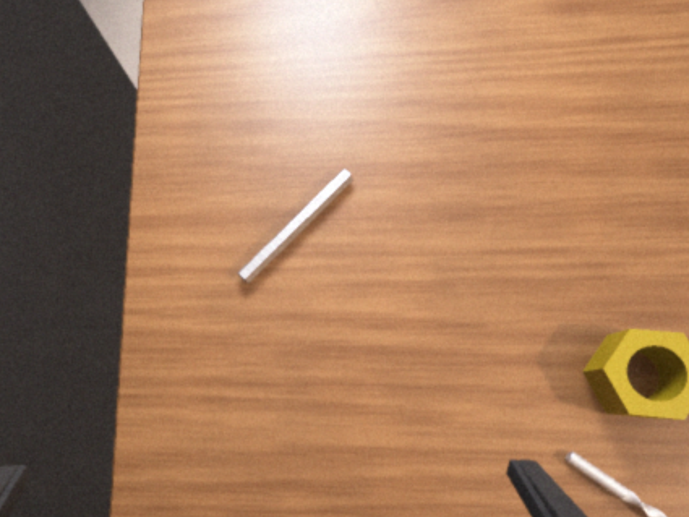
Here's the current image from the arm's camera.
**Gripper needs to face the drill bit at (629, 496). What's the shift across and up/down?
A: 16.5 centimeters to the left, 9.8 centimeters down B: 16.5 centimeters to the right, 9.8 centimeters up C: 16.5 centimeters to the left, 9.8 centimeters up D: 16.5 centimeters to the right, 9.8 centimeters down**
D: 16.5 centimeters to the right, 9.8 centimeters down

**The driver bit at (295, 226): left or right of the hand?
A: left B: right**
B: right

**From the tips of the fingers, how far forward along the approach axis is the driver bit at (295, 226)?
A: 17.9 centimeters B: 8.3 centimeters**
A: 17.9 centimeters

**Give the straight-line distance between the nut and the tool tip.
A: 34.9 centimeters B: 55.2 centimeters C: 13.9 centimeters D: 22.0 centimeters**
D: 22.0 centimeters

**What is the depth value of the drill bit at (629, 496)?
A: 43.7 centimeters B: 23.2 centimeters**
B: 23.2 centimeters

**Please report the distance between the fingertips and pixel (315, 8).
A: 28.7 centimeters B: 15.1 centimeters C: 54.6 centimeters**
A: 28.7 centimeters

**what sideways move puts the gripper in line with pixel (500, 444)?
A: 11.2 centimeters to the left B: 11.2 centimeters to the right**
B: 11.2 centimeters to the right

